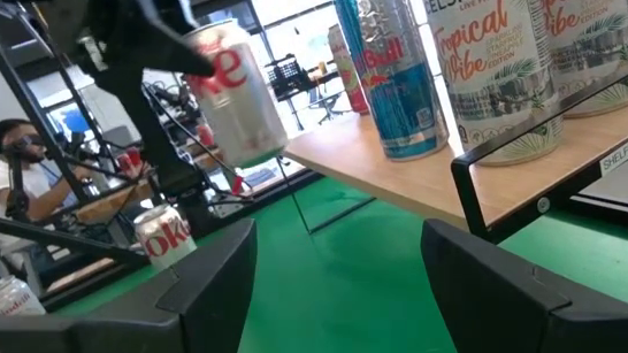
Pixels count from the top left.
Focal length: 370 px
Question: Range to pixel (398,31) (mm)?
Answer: 256

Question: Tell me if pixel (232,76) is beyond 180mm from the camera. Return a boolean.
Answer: True

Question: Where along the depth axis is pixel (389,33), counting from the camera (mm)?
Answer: 256

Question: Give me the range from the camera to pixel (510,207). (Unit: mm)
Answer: 179

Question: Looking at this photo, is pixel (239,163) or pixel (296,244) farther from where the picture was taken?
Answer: pixel (296,244)

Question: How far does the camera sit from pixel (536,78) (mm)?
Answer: 202

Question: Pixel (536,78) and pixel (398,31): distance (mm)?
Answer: 95

